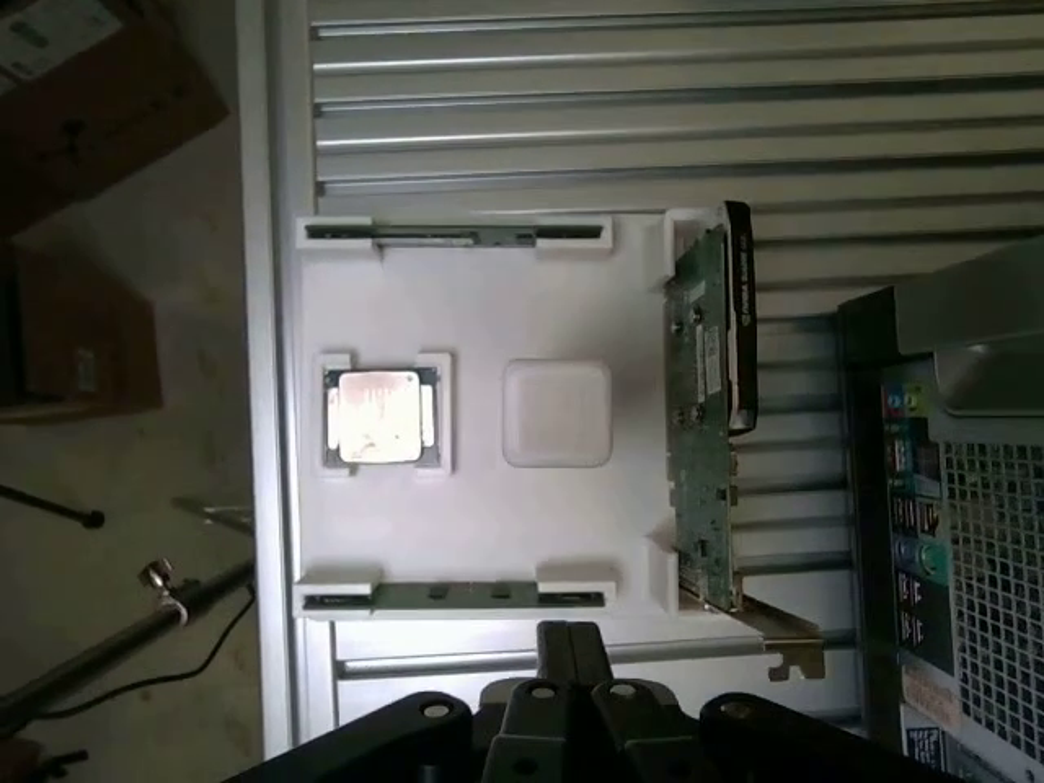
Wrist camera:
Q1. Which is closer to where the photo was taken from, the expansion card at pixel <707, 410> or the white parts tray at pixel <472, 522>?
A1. expansion card

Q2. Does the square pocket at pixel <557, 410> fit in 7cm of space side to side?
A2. yes

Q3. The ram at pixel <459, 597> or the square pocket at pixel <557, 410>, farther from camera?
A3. ram

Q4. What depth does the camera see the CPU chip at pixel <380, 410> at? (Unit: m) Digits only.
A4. 0.298

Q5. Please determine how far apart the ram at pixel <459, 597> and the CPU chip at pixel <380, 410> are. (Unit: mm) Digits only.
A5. 93

